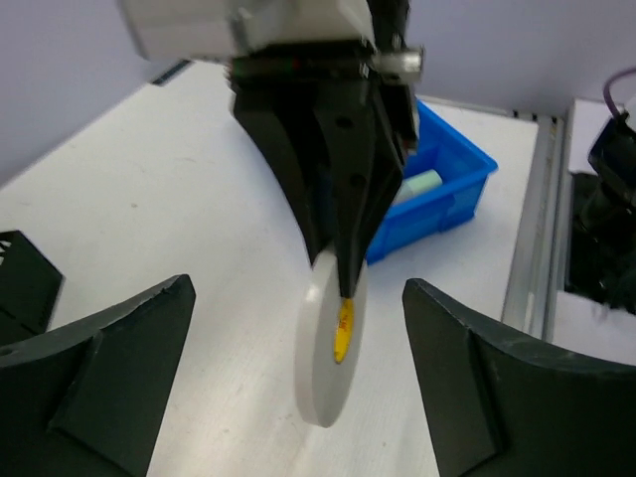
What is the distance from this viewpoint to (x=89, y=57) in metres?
0.638

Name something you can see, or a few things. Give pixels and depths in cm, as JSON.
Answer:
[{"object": "blue plastic bin", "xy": [452, 189], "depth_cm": 42.0}, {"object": "white bench", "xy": [160, 199], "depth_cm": 56.6}]

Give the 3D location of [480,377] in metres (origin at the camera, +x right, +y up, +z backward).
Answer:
(0.036, -0.029, -0.082)

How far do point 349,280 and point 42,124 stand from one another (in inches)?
24.60

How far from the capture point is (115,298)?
17.94 inches

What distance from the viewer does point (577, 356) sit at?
73 mm

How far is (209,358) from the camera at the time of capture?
402 millimetres

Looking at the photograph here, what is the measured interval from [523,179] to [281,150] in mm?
497

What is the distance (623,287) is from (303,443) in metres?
0.379

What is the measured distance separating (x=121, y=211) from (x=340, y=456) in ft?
1.421

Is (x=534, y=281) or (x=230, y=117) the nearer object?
(x=534, y=281)

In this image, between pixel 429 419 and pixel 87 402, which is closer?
pixel 87 402

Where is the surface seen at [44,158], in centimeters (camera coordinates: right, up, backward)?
(-43.1, 13.6, -62.5)

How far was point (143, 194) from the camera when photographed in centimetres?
57.6

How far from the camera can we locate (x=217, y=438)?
1.150ft

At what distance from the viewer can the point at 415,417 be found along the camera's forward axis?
35.4 centimetres

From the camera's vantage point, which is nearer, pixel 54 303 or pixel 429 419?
pixel 429 419

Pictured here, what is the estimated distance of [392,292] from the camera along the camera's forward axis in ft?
1.452
